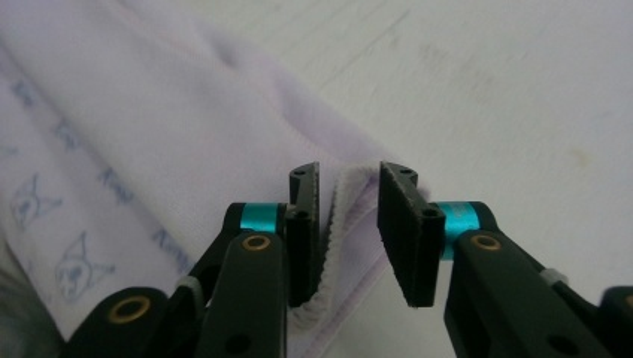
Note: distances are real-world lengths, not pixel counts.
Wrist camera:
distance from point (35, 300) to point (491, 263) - 159 millimetres
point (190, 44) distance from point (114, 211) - 113 millimetres
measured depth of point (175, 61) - 187 millimetres
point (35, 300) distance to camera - 125 millimetres
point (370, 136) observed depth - 165 millimetres
